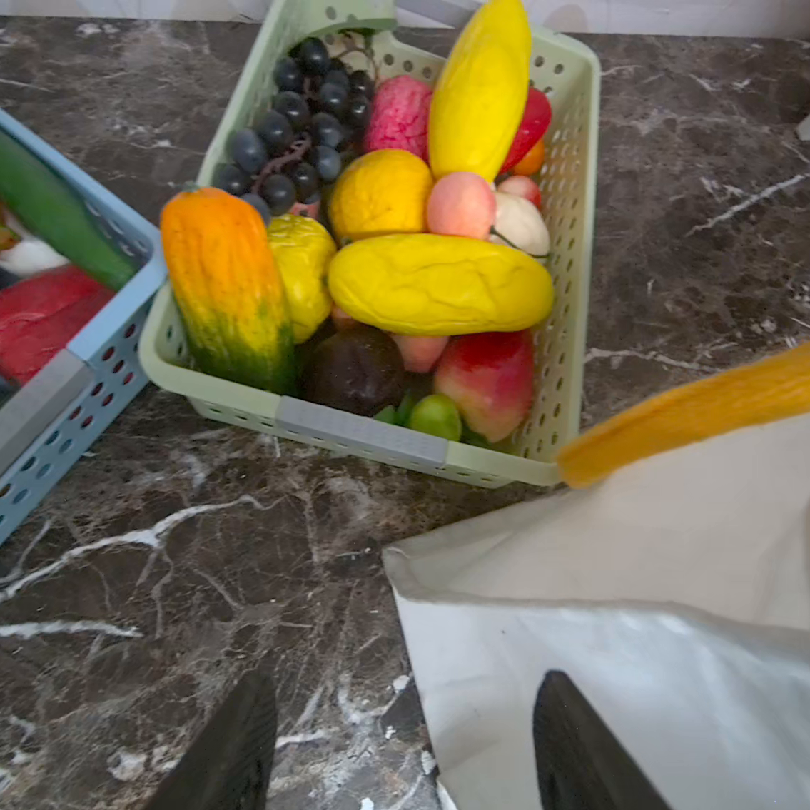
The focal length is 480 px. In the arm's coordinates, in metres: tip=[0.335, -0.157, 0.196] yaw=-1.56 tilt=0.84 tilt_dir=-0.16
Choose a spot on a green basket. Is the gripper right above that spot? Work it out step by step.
Green basket: pixel (569, 221)
Going straight down, the gripper lands at: (338, 649)
Error right in the image ≈ 0.132 m
Error up in the image ≈ 0.235 m
Image right, in the arm's axes = (cos(yaw), sin(yaw)) = (cos(-1.56), sin(-1.56)) = (0.011, -1.000)
Image up, in the arm's axes = (-sin(yaw), cos(yaw)) = (1.000, 0.011)
Move = error right · image right + error up · image up = 0.132 · (0.011, -1.000) + 0.235 · (1.000, 0.011) = (0.236, -0.129) m
Target = tip + move = (0.335, -0.157) + (0.236, -0.129) = (0.571, -0.286) m
Distance to move = √(0.236² + (-0.129)²) = 0.269 m
Lined up (within 0.02 m)? 0.269 ≥ 0.02, so no
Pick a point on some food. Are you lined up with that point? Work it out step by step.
Food: pixel (437, 282)
Going straight down, the gripper lands at: (338, 649)
Error right in the image ≈ 0.037 m
Error up in the image ≈ 0.164 m
Image right, in the arm's axes = (cos(yaw), sin(yaw)) = (cos(-1.56), sin(-1.56)) = (0.011, -1.000)
Image up, in the arm's axes = (-sin(yaw), cos(yaw)) = (1.000, 0.011)
Move = error right · image right + error up · image up = 0.037 · (0.011, -1.000) + 0.164 · (1.000, 0.011) = (0.164, -0.035) m
Target = tip + move = (0.335, -0.157) + (0.164, -0.035) = (0.499, -0.192) m
Distance to move = √(0.164² + (-0.035)²) = 0.168 m
Lined up (within 0.02 m)? 0.168 ≥ 0.02, so no
